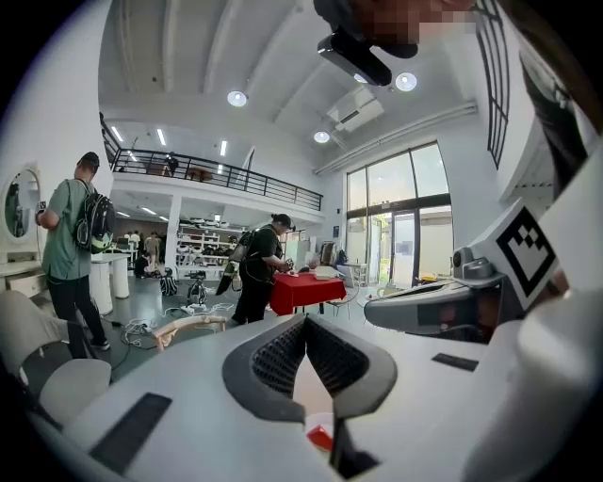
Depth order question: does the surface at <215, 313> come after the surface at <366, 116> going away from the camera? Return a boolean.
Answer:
False
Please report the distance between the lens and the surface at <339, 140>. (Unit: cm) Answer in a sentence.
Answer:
I'd estimate 456 cm.
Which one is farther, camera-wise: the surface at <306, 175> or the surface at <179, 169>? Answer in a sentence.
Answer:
The surface at <306, 175> lies farther out.
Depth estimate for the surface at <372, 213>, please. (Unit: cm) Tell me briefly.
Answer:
Approximately 460 cm.
